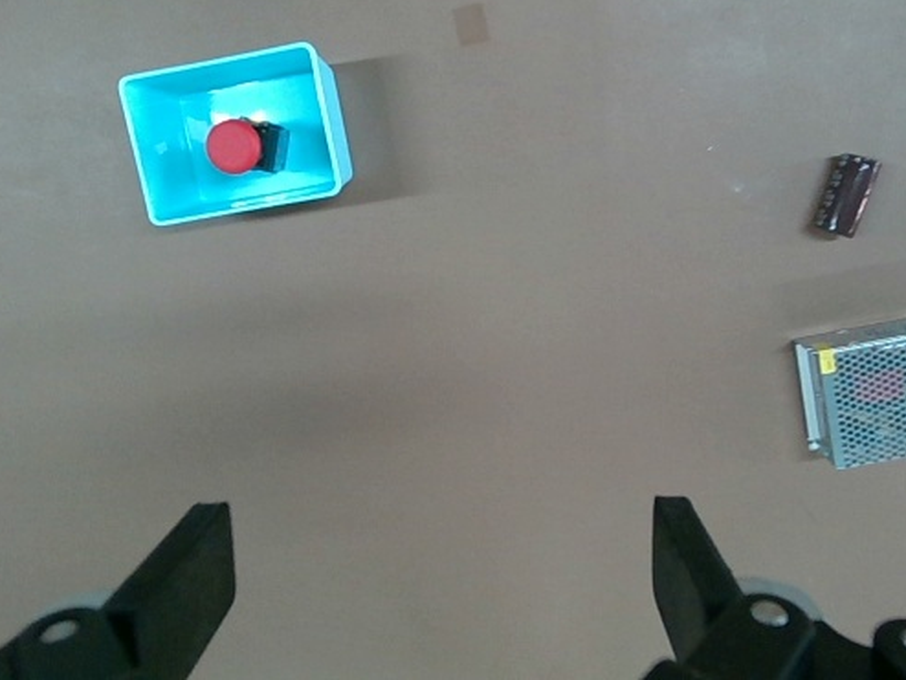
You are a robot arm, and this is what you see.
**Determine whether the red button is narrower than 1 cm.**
No.

